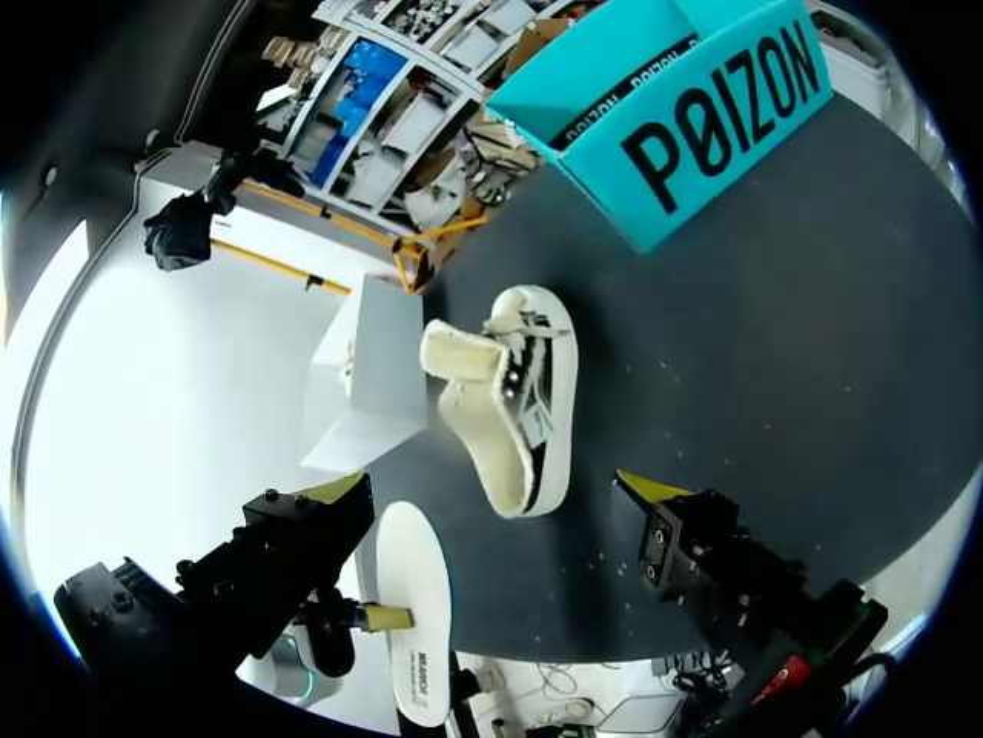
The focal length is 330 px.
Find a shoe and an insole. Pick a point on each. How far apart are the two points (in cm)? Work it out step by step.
Shoe: at (522, 409), depth ≈ 29.1 cm
Insole: at (418, 623), depth ≈ 21.6 cm
Difference across the image ≈ 21.2 cm
Depth difference = 29.1 - 21.6 = 7.5 cm
Straight-line distance = √(difference across the image² + depth difference²) = √(21.2² + 7.5²) = 22.5 cm
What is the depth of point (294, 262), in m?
1.914
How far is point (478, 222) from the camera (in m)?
1.967
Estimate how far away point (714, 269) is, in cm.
24.2
